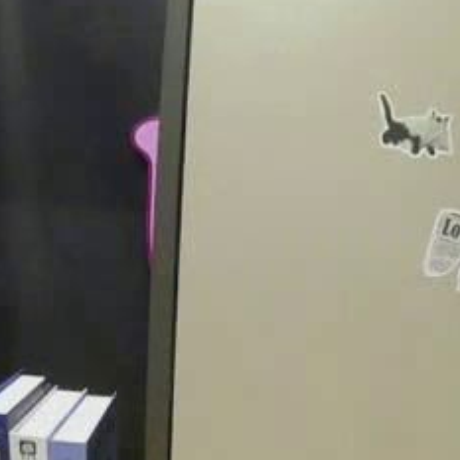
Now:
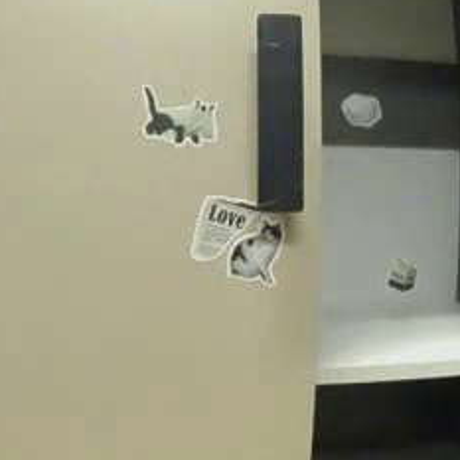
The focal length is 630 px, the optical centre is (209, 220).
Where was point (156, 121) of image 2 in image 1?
[393, 130]
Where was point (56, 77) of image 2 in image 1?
[286, 78]
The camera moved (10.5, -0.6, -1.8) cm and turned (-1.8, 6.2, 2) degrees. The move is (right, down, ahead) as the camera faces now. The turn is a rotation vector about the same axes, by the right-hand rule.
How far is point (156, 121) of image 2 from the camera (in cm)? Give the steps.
In image 1: (393, 130)
Lens distortion: too large to triangulate
Depth ≈ 40.7 cm
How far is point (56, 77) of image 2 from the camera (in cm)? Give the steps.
In image 1: (286, 78)
Lens distortion: too large to triangulate
Depth ≈ 40.2 cm
